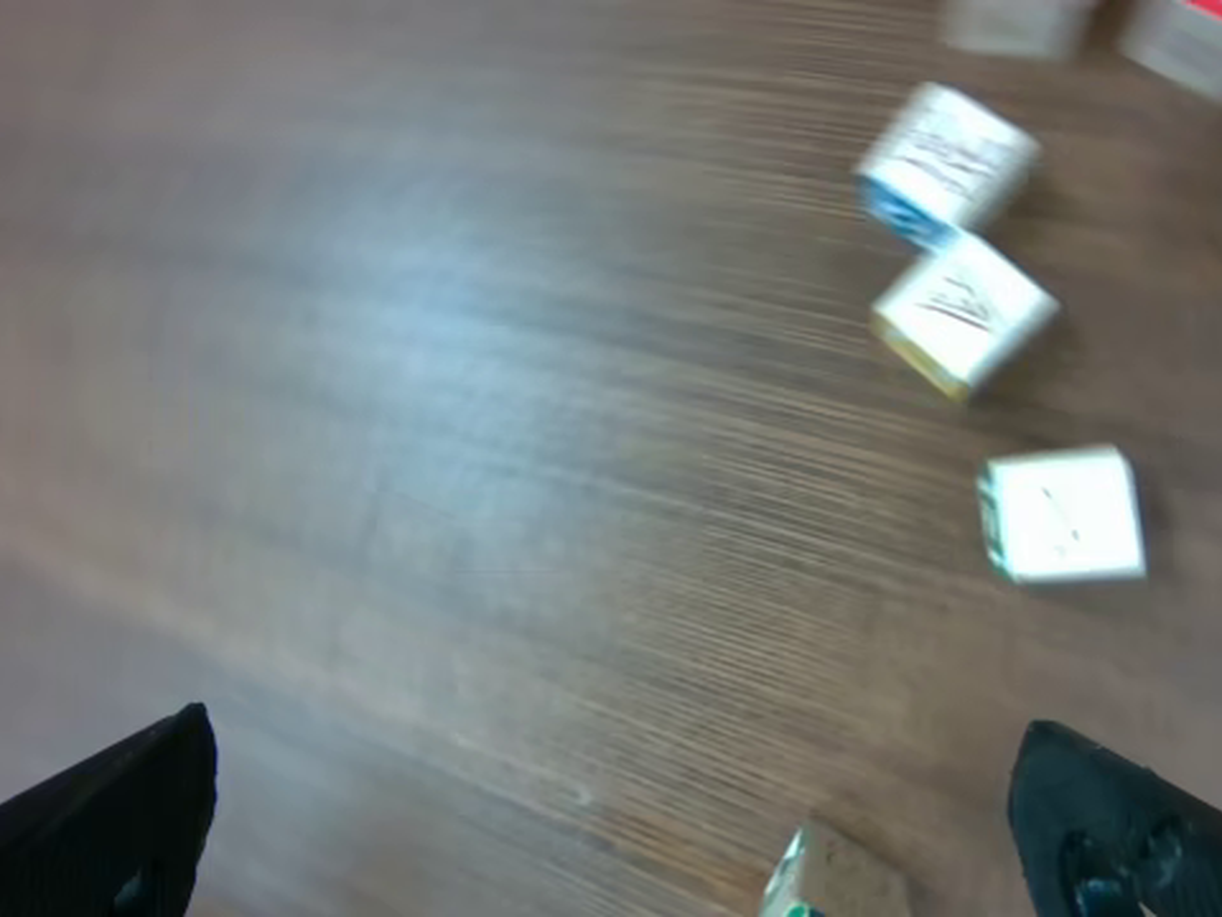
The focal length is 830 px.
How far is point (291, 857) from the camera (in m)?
0.291
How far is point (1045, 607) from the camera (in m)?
0.231
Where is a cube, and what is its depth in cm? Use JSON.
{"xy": [1055, 495], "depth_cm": 20.6}
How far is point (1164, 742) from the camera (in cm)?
21.9
